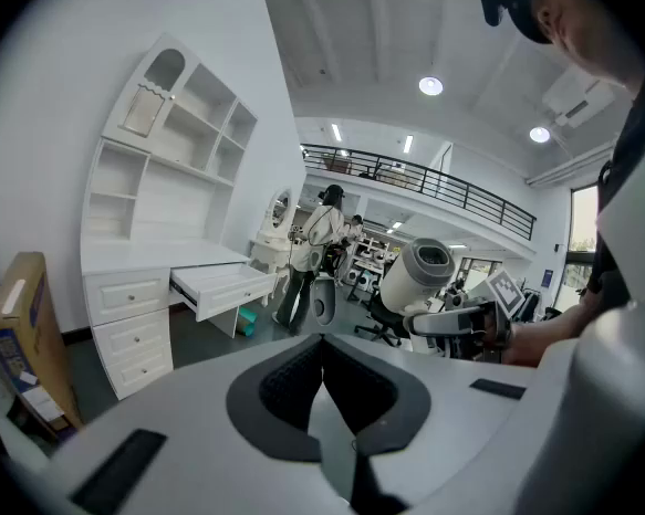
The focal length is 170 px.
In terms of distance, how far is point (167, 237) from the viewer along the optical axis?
0.954 meters

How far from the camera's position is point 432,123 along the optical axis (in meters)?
3.335

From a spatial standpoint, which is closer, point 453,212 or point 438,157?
point 453,212

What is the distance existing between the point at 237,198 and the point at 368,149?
5.571 m

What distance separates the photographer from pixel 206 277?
895 mm

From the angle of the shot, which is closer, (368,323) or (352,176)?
(368,323)

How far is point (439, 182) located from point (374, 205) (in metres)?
1.998

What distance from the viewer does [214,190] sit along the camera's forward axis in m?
1.269

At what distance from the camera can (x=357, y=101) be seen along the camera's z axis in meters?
3.517

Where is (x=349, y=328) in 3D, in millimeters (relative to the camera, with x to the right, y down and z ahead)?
(359, 964, 2154)

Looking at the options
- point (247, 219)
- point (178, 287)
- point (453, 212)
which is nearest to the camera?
point (178, 287)

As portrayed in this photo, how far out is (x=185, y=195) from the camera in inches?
40.61

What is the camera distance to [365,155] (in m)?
4.445

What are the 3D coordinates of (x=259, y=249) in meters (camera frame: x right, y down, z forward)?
(-0.798, -0.103, 2.035)

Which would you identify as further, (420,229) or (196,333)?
(420,229)

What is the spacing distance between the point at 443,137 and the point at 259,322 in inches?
247.45

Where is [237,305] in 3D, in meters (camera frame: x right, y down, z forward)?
(-0.452, 0.259, 0.818)

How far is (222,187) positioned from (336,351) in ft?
5.202

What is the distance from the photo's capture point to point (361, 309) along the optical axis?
2.928m

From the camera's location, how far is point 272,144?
5.663ft

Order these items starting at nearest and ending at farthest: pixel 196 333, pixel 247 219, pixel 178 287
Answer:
pixel 178 287, pixel 196 333, pixel 247 219

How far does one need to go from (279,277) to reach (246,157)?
5.062 ft

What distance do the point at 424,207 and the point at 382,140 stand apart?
3.068m
